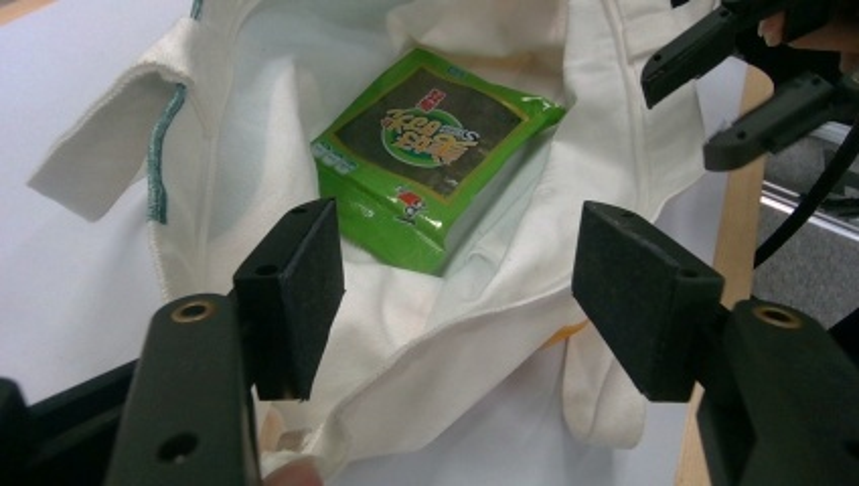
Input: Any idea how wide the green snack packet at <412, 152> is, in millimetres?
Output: 105 millimetres
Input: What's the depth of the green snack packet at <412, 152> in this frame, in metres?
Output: 0.254 metres
